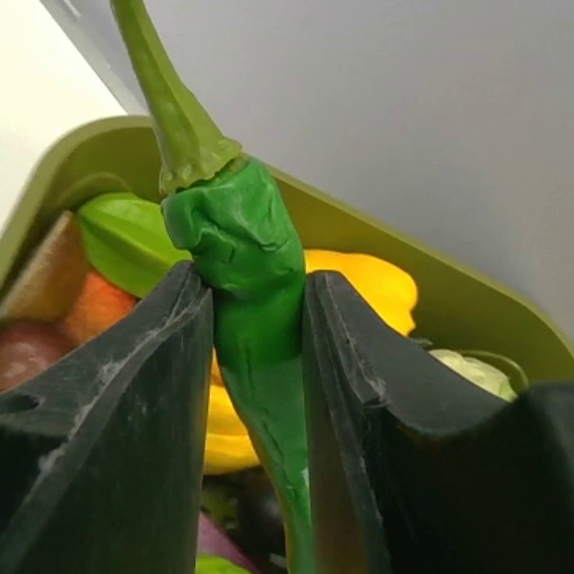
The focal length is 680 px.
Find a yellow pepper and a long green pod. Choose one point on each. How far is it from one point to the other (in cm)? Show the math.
Yellow pepper: at (383, 283), depth: about 40.1 cm
Long green pod: at (226, 215), depth: about 11.9 cm
Offset in the image plane: about 8.8 cm
Depth offset = 40.1 - 11.9 = 28.2 cm
Straight-line distance = sqrt(offset in the image plane^2 + depth offset^2) = sqrt(8.8^2 + 28.2^2) = 29.5 cm
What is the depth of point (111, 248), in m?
0.38
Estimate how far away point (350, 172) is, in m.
0.52
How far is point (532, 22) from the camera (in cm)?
40.0
